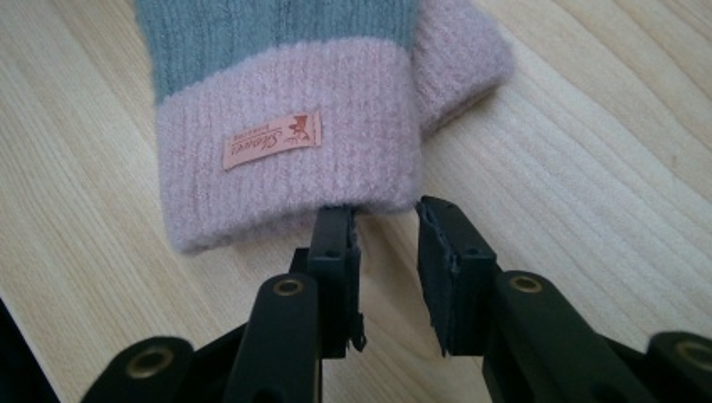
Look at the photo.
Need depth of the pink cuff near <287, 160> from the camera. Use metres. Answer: around 0.107 m
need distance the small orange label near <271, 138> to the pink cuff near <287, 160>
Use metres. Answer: around 0.009 m
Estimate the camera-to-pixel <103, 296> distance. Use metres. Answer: around 0.134 m
